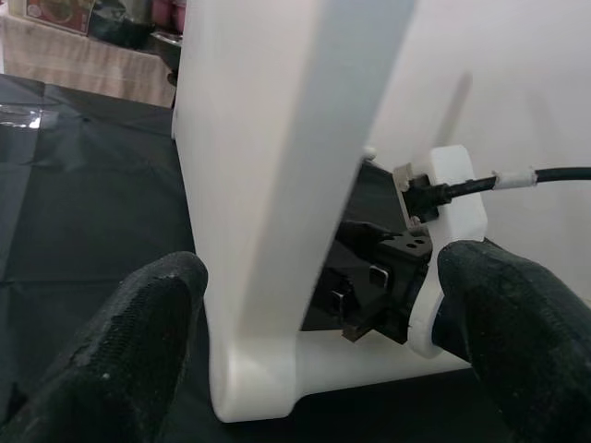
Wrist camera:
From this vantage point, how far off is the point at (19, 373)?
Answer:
about 0.219 meters
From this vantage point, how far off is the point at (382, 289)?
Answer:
about 0.234 meters
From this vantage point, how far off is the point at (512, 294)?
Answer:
about 0.073 meters
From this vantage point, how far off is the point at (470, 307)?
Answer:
about 0.084 meters
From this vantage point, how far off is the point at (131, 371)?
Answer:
about 0.063 meters
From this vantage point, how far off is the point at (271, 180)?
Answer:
about 0.177 meters
